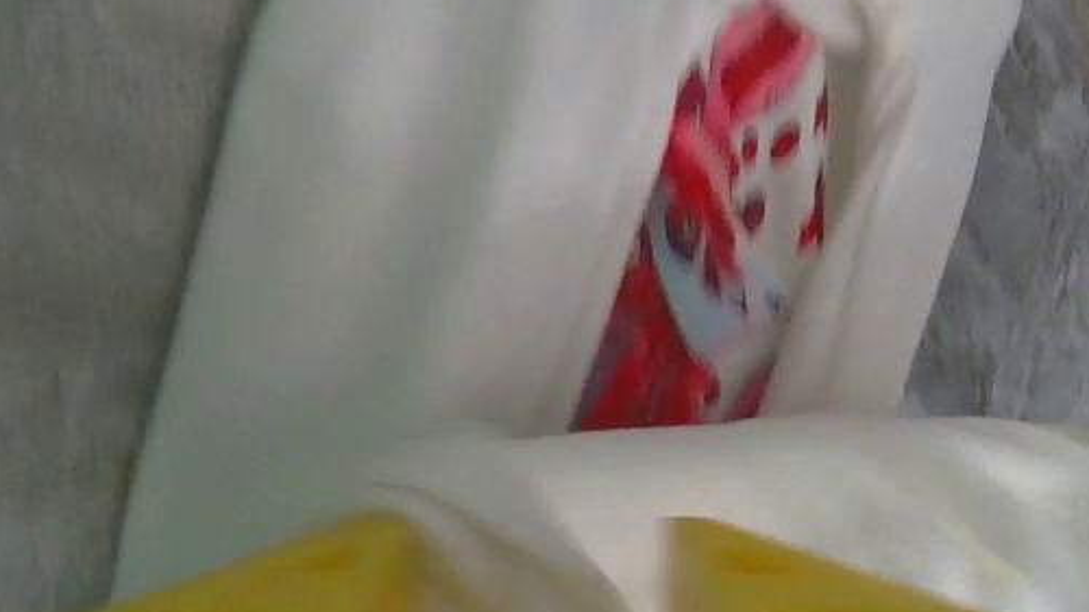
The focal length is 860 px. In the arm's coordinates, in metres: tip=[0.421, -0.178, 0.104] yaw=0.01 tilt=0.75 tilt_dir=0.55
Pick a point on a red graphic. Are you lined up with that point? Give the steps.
Red graphic: pixel (719, 255)
Where the gripper would land, going straight down: (254, 403)
Offset right in the image ~ 0.131 m
Offset up in the image ~ 0.020 m
Image right, in the arm's axes = (cos(yaw), sin(yaw)) = (cos(0.01), sin(0.01)) = (1.000, 0.010)
Image up, in the arm's axes = (-sin(yaw), cos(yaw)) = (-0.010, 1.000)
Move = offset right * image right + offset up * image up = 0.131 * (1.000, 0.010) + 0.020 * (-0.010, 1.000) = (0.131, 0.021) m
Target = tip + move = (0.421, -0.178) + (0.131, 0.021) = (0.552, -0.157) m
Distance to move = sqrt(0.131**2 + 0.021**2) = 0.133 m
Lined up (within 0.02 m)? 0.133 >= 0.02, so no
